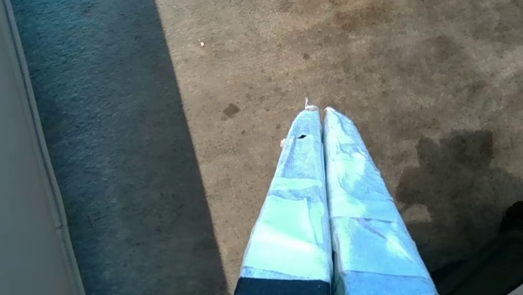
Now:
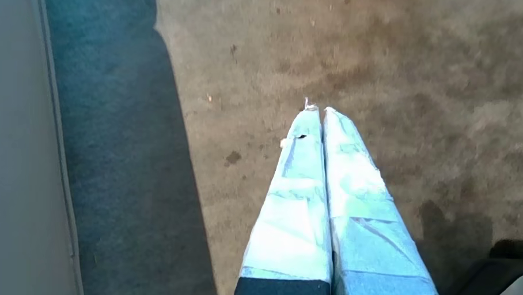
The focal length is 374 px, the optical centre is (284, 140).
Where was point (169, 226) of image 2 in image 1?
[165, 184]
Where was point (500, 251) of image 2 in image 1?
[520, 214]
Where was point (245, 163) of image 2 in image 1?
[243, 116]
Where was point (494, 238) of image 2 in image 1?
[512, 195]
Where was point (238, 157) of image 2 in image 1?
[236, 110]
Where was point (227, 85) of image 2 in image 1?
[220, 27]
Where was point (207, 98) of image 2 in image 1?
[199, 43]
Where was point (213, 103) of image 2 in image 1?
[206, 49]
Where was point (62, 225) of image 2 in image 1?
[43, 197]
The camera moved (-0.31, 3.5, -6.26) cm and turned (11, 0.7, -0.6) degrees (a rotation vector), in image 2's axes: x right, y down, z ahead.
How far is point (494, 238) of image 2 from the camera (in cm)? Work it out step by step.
Same point in image 1: (512, 195)
Lens distortion: small
Corrected for the turn = (512, 195) rotated by (-11, -0.7, 0.6) degrees = (516, 273)
Shift in y = 273 − 238 = 35 px
Pixels from centre = 273 − 140 = 133 px
Depth = (focal length × move down − pixels from centre × move ahead) ÷ shift = (374 × 3.5 − 133 × (-6.26)) ÷ 35 = (1309 − (-832.58)) ÷ 35 = 2141.58 ÷ 35 = 61.2 cm
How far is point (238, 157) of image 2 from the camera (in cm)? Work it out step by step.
Same point in image 1: (236, 110)
Lens distortion: small
Corrected for the turn = (236, 110) rotated by (-11, -0.7, 0.6) degrees = (231, 182)
Shift in y = 182 − 157 = 25 px
Pixels from centre = 182 − 140 = 42 px
Depth = (focal length × move down − pixels from centre × move ahead) ÷ shift = (374 × 3.5 − 42 × (-6.26)) ÷ 25 = (1309 − (-262.92)) ÷ 25 = 1571.92 ÷ 25 = 62.9 cm
